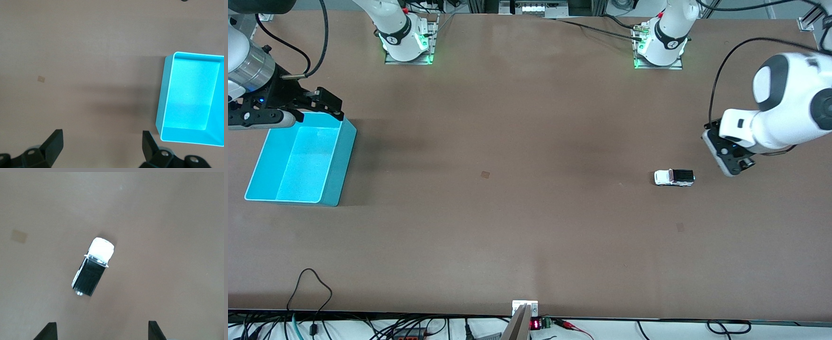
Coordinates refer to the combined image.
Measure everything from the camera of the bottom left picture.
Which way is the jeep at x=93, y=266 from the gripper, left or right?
left
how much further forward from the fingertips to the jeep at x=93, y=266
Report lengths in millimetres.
166
